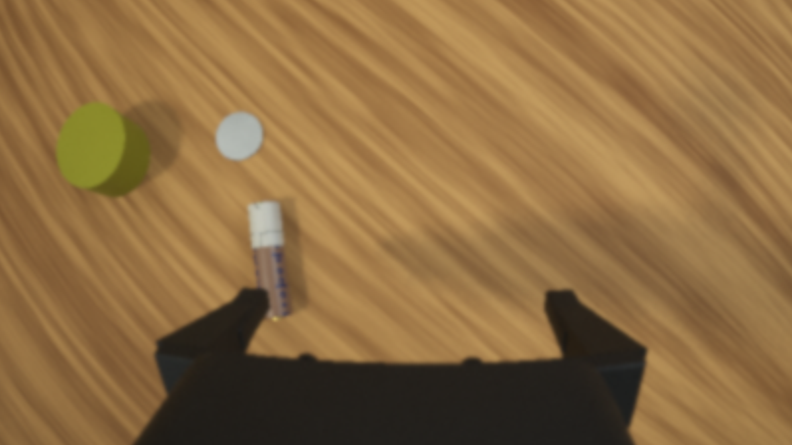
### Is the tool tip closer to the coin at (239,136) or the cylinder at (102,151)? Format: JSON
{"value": "coin"}

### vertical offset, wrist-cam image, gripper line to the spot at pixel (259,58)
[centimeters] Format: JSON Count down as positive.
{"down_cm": -7.4}

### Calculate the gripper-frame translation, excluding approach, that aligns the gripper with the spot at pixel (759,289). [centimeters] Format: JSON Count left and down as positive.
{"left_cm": -19.7, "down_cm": 5.0}

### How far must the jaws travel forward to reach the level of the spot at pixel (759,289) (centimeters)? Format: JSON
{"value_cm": 8.0}

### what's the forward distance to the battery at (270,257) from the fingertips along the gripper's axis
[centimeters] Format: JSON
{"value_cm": 5.1}

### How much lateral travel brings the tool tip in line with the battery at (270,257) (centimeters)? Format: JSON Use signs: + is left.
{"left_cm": 6.0}

